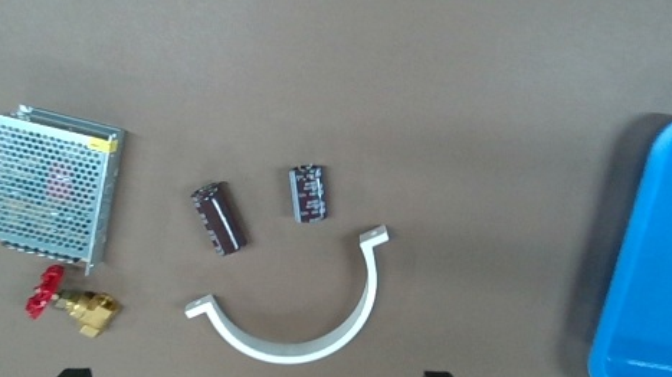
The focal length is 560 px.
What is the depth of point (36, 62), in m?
0.491
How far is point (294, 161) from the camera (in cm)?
50.4
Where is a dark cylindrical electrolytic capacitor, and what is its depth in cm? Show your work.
Location: (212, 202)
Edges: (206, 186), (232, 252)
Apparent size = sqrt((232 - 206)^2 + (252 - 186)^2) = 71 px
True size: about 6.3 cm
Depth = focal length * true size / apparent size = 560 * 6.3 / 71 = 49.7 cm
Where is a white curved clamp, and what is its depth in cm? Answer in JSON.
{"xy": [279, 353], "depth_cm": 52.5}
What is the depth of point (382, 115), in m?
0.493
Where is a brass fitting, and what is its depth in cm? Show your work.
Location: (94, 310)
Edges: (74, 290), (107, 326)
Apparent size = sqrt((107 - 74)^2 + (326 - 290)^2) = 49 px
True size: about 4.7 cm
Depth = focal length * true size / apparent size = 560 * 4.7 / 49 = 53.7 cm
